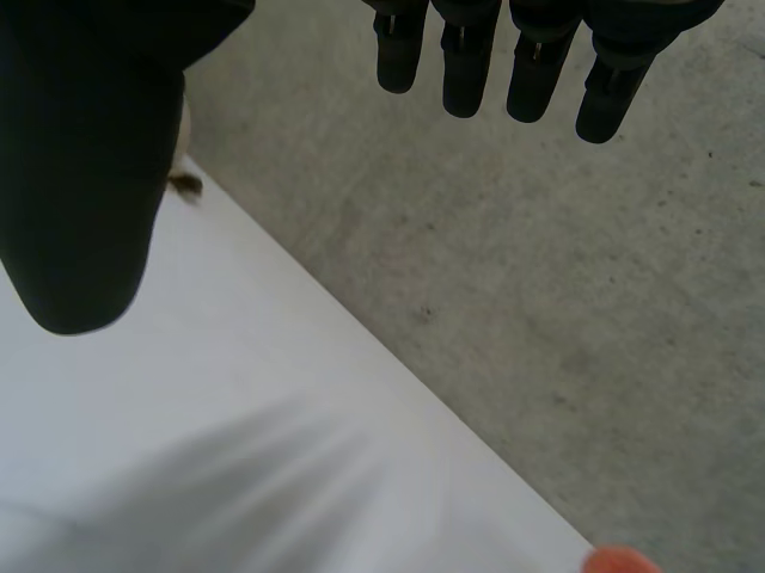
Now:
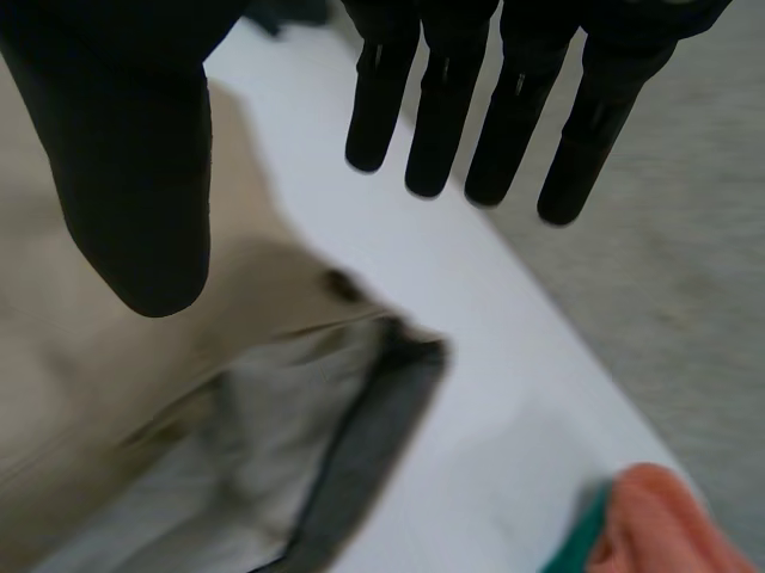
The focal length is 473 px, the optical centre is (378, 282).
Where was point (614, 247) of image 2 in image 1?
[496, 336]
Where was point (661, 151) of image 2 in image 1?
[517, 239]
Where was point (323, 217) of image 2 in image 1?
[174, 305]
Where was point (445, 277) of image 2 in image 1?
[329, 375]
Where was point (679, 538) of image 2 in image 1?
out of view
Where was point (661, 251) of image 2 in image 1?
[539, 332]
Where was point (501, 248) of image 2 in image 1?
[385, 353]
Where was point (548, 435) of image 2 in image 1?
[480, 547]
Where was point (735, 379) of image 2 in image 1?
[638, 452]
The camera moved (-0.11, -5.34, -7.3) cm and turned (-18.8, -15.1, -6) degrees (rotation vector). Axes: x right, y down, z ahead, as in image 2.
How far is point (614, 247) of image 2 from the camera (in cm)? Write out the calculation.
In image 1: (496, 336)
Lens distortion: small
Corrected for the turn = (496, 336) rotated by (18.8, 15.1, 6) degrees = (646, 197)
Parallax in y = 197 − 247 = -50 px
Pixels from centre = 197 − 282 = -85 px
Depth = (focal length × move down − pixels from centre × move ahead) ÷ parallax = (473 × (-5.34) − (-85) × (-7.3)) ÷ (-50) = (-2525.82 − 620.5) ÷ (-50) = -3146.32 ÷ (-50) = 62.9 cm
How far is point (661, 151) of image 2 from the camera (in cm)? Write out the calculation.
In image 1: (517, 239)
Lens distortion: small
Corrected for the turn = (517, 239) rotated by (18.8, 15.1, 6) degrees = (704, 80)
Parallax in y = 80 − 151 = -71 px
Pixels from centre = 80 − 282 = -202 px
Depth = (focal length × move down − pixels from centre × move ahead) ÷ parallax = (473 × (-5.34) − (-202) × (-7.3)) ÷ (-71) = (-2525.82 − 1474.6) ÷ (-71) = -4000.42 ÷ (-71) = 56.3 cm
